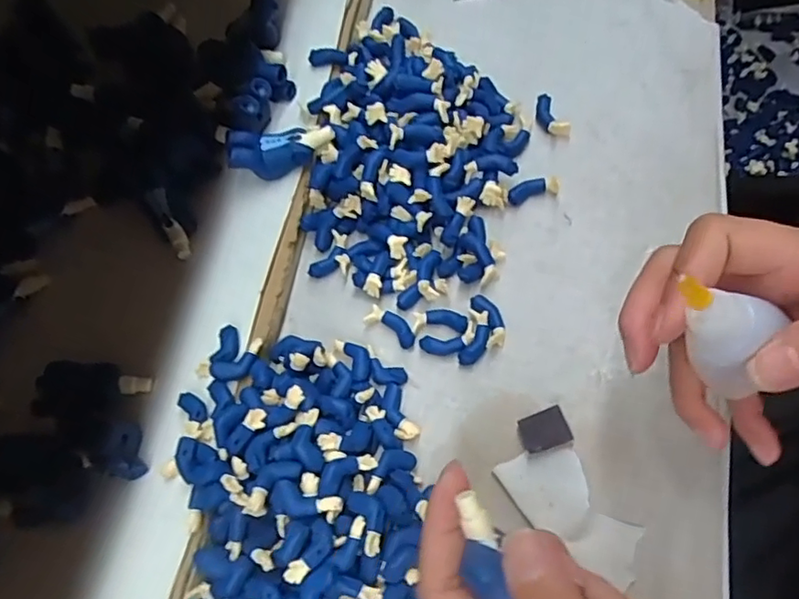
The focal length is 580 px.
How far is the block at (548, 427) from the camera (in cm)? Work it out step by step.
Edges: (519, 443), (568, 423)
Physical size ≈ 2.5 cm
Size in pixels = √((568 - 519)² + (443 - 423)²) = 53 px
Depth = focal length · physical size / size in pixels = 580 · 2.5 / 53 = 27.4 cm
